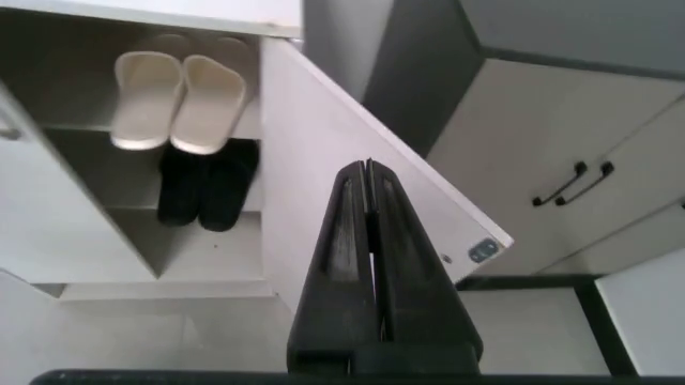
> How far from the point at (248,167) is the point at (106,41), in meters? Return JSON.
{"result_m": 0.307}
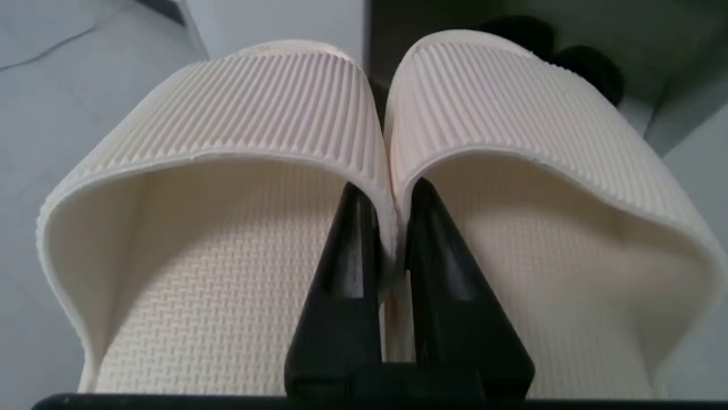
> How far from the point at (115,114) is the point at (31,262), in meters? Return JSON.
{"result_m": 0.373}
